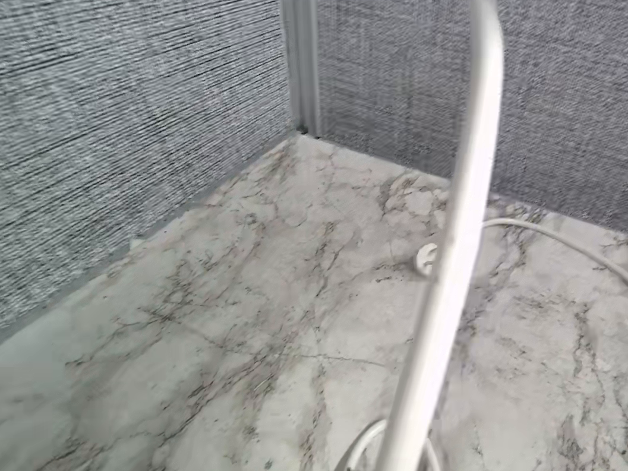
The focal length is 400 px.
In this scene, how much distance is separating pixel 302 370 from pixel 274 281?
0.111 metres

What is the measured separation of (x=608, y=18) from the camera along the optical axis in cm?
45.2

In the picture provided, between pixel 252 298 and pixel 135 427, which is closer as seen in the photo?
pixel 135 427

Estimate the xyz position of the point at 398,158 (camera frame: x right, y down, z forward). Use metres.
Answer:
(0.154, -0.125, 0.697)

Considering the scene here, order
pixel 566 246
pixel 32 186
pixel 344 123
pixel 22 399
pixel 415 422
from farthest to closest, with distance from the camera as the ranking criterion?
pixel 344 123 → pixel 566 246 → pixel 32 186 → pixel 22 399 → pixel 415 422

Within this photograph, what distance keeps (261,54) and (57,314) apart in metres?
0.425

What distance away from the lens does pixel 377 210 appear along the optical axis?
0.530 meters

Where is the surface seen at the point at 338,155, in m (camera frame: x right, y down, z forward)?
(0.044, -0.114, 0.637)

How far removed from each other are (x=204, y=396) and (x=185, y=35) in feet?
1.310

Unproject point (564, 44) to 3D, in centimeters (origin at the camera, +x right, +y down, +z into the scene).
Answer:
(32.1, -22.7, 48.9)

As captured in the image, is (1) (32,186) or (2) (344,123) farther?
(2) (344,123)

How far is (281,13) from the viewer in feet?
2.115

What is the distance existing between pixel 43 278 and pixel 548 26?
64.5cm

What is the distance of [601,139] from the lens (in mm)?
511

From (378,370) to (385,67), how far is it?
462 millimetres

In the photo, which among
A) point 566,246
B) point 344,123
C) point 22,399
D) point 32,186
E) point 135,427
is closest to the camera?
point 135,427

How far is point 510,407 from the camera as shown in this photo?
0.314 metres

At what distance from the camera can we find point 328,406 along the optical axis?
328 mm

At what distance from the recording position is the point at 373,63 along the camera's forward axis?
642 millimetres

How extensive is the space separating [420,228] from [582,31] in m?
0.302

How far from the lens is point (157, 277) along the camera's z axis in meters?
0.453

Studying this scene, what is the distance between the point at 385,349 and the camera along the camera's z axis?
1.200 feet

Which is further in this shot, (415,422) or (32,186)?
(32,186)
